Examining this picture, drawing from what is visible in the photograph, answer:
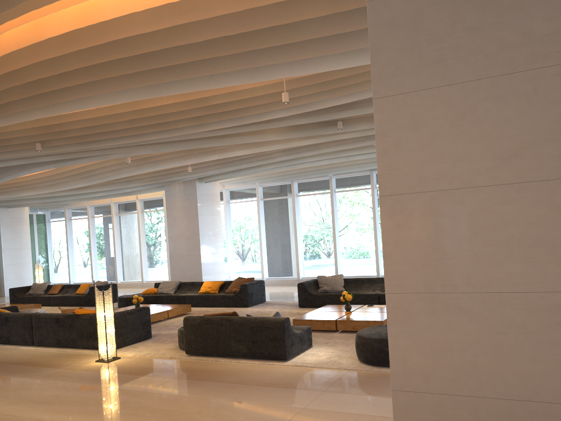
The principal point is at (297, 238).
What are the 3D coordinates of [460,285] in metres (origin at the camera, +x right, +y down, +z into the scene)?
(0.98, 0.28, 2.92)

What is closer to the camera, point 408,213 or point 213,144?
point 408,213

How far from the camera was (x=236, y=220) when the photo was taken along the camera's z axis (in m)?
17.6

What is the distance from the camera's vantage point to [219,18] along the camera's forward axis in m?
4.99

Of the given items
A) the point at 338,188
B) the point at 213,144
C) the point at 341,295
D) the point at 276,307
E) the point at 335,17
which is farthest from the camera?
the point at 338,188

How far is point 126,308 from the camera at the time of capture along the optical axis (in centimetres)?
1122

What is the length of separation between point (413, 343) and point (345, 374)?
2791mm

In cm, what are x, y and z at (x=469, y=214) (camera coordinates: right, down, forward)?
(103, -14, 289)

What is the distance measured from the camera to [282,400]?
4931 mm

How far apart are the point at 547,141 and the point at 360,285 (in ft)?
28.1

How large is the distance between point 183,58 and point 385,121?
3.23 metres

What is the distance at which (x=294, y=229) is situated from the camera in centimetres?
1634

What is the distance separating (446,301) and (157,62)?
4.30m

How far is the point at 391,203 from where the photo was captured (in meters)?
3.09

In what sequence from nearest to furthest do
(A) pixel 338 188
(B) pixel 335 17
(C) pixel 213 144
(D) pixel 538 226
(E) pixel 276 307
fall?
(D) pixel 538 226 → (B) pixel 335 17 → (C) pixel 213 144 → (E) pixel 276 307 → (A) pixel 338 188

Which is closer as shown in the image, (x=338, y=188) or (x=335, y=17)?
(x=335, y=17)

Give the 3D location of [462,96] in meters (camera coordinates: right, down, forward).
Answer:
(0.98, -0.84, 2.88)

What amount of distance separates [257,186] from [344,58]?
38.0 ft

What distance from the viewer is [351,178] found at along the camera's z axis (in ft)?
51.3

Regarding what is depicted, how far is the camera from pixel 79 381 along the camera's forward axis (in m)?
6.15

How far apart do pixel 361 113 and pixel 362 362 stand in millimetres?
3864

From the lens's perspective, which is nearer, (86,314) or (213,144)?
(86,314)

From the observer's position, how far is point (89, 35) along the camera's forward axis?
523 cm
